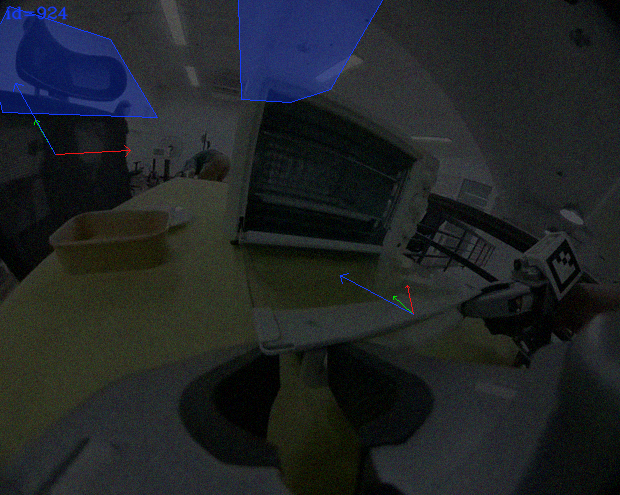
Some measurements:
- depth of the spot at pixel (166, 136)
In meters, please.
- 3.61 metres
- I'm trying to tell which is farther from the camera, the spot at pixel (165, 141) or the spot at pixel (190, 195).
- the spot at pixel (165, 141)
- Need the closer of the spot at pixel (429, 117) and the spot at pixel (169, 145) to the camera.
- the spot at pixel (429, 117)
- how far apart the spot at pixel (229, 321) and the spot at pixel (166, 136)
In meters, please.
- 6.19 metres
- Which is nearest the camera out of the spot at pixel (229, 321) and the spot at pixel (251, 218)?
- the spot at pixel (229, 321)
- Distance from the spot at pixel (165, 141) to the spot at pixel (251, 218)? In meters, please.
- 5.93 metres
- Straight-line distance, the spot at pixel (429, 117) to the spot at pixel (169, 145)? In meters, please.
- 6.66 metres
